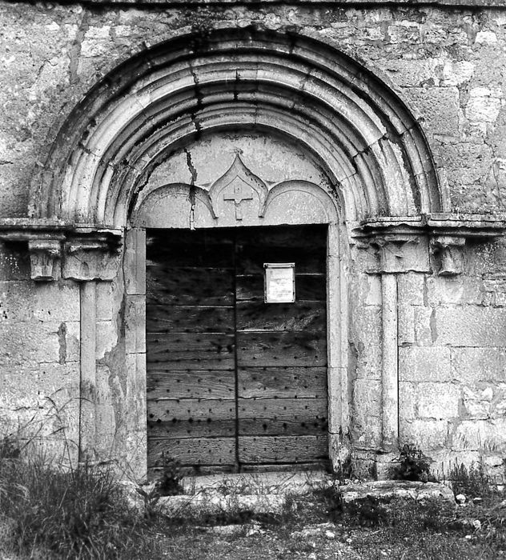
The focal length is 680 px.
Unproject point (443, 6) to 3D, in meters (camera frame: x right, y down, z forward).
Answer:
(1.40, -2.01, 5.00)

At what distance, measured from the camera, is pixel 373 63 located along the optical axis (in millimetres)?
4879

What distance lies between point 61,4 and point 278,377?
3.18 m

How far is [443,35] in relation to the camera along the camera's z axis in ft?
16.4

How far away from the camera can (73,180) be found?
4.71 m

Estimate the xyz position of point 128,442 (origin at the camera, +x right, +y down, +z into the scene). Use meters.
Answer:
(-0.94, 1.22, 5.11)

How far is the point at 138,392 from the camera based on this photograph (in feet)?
17.0

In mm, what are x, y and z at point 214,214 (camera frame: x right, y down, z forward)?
(-292, -501, 5223)

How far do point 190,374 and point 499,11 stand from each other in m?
3.59

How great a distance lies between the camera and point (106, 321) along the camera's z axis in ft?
16.1

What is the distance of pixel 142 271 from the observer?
17.1 feet

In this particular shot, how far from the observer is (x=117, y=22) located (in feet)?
15.8

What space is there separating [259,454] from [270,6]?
3399 millimetres

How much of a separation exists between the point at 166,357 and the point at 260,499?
4.34 ft

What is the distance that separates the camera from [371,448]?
501 centimetres

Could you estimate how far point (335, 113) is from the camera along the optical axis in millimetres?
4980

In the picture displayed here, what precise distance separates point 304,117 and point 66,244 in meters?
1.99

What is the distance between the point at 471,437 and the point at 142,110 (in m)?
3.35
